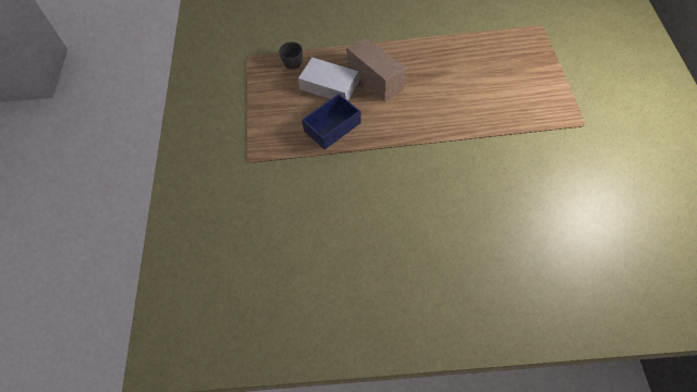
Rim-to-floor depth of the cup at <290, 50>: 29 millimeters
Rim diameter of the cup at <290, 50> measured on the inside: 48 millimeters
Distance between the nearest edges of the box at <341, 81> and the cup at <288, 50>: 26 millimeters
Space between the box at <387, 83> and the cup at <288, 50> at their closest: 101 millimeters
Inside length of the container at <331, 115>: 93 millimeters
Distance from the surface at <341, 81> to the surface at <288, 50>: 168 millimeters
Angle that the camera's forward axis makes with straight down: 31 degrees
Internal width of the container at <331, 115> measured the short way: 59 millimeters
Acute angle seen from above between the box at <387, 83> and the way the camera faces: 36 degrees
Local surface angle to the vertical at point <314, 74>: 90 degrees
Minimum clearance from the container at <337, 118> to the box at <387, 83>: 74 millimeters
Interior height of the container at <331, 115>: 35 millimeters
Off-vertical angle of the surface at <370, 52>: 90 degrees
